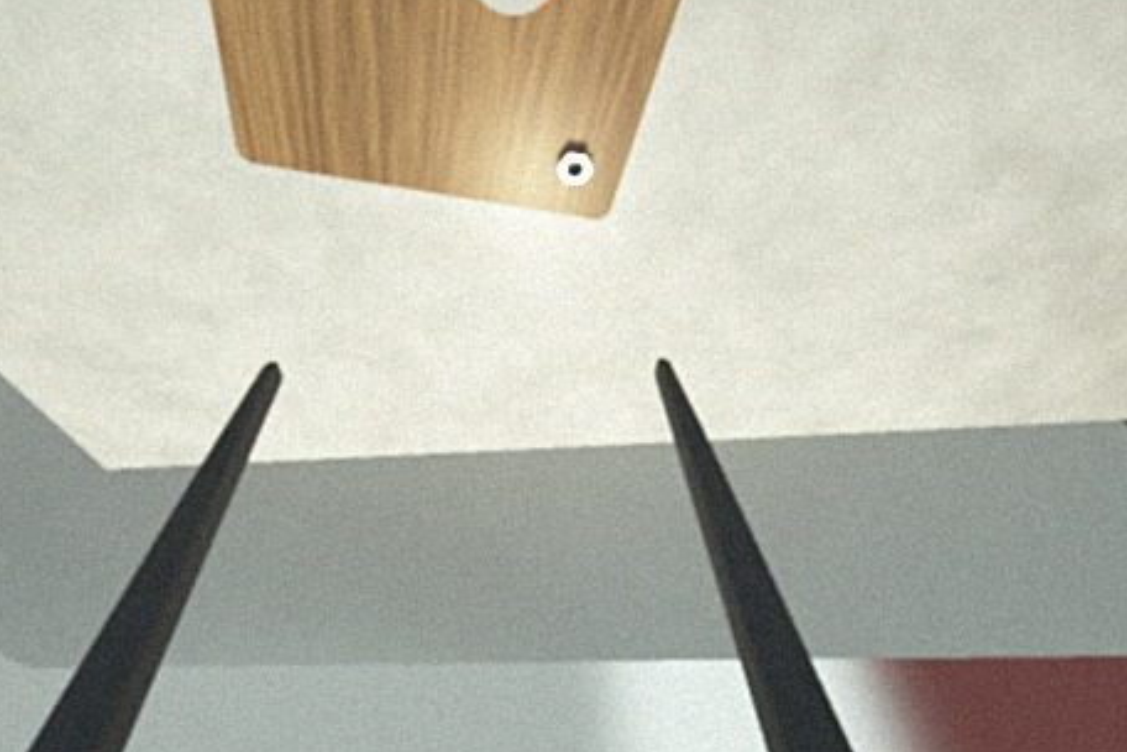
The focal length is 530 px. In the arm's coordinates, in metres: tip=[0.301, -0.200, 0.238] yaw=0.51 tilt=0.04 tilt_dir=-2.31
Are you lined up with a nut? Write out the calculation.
Nut: at (574, 174)
Going straight down, the gripper lands at: (507, 51)
Gap right in the picture: about 0.045 m
Gap up in the picture: about -0.073 m
Picture right, in the arm's axes = (cos(yaw), sin(yaw)) = (cos(0.51), sin(0.51)) = (0.873, 0.488)
Picture up, in the arm's axes = (-sin(yaw), cos(yaw)) = (-0.488, 0.873)
Move = gap right * picture right + gap up * picture up = 0.045 * (0.873, 0.488) + (-0.073) * (-0.488, 0.873) = (0.075, -0.042) m
Goal = tip + move = (0.301, -0.200) + (0.075, -0.042) = (0.376, -0.242) m
Distance to move = sqrt(0.075^2 + (-0.042)^2) = 0.086 m
Lined up (within 0.02 m)? 0.086 >= 0.02, so no
